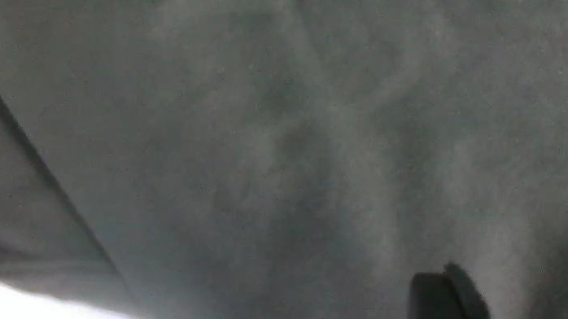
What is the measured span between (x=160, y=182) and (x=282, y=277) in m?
0.05

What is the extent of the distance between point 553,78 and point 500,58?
1.8 cm

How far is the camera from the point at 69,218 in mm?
220

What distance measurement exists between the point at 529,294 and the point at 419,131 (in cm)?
5.9

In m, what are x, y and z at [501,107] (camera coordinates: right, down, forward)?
(0.068, -0.016, 0.228)

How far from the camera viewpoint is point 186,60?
0.23 metres

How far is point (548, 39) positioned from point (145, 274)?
14.3 centimetres

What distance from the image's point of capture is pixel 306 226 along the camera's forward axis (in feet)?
0.72

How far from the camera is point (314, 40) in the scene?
0.23 meters

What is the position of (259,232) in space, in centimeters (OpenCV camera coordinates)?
(-0.7, 2.2, 22.0)

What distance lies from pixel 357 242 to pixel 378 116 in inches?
1.54

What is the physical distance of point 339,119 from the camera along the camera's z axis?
0.739 feet

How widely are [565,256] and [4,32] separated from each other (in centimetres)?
18.2

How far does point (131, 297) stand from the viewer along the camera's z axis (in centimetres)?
21.7

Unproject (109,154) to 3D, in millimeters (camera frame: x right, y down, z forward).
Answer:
(-52, -2, 222)

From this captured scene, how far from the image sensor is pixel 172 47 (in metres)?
0.23

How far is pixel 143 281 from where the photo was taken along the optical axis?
0.713 ft

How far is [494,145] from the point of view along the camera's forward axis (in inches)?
8.92
